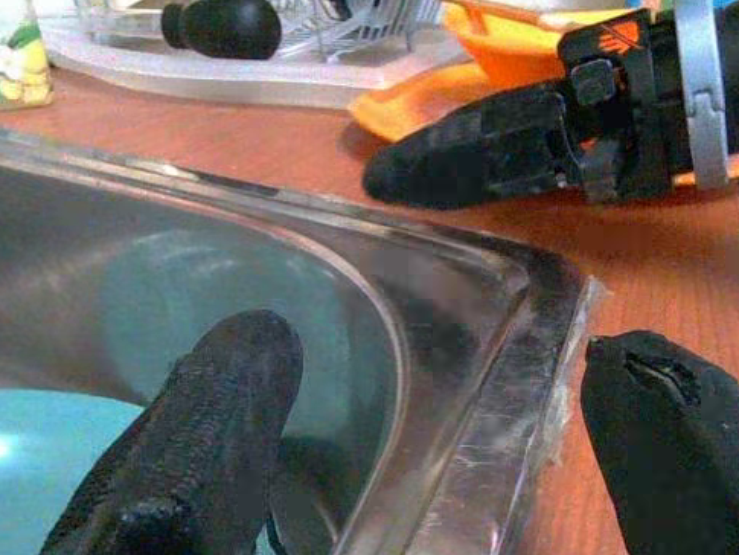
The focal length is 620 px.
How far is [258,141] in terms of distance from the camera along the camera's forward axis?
1.163 ft

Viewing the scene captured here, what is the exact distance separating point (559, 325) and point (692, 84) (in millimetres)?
81

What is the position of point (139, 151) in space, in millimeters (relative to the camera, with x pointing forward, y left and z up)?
(337, 123, 67)

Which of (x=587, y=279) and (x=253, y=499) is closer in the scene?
(x=253, y=499)

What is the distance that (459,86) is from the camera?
346mm

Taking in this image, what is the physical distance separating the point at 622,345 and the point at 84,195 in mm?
269

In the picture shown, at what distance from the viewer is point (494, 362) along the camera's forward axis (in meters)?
0.174

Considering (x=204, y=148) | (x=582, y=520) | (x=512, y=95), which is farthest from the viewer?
(x=204, y=148)

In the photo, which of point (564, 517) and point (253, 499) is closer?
point (253, 499)

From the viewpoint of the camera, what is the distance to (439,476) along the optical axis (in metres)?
0.138

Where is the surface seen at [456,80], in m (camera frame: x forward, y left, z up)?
(0.352, -0.049, 0.111)

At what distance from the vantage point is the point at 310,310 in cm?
24.5

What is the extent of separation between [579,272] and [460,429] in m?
0.094

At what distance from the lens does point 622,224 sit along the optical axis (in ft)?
0.873

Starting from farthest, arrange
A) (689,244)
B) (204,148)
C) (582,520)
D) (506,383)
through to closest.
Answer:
(204,148), (689,244), (506,383), (582,520)

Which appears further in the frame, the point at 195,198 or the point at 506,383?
the point at 195,198

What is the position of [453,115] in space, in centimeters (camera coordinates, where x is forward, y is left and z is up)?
(21.6, -2.9, 5.6)

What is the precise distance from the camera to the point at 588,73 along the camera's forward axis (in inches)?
7.43

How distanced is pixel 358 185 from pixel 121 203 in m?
0.109

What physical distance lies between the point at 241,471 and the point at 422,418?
87mm

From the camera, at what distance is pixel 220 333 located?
0.305ft

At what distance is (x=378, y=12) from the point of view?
0.551 meters

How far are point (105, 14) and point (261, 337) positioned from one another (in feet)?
1.624
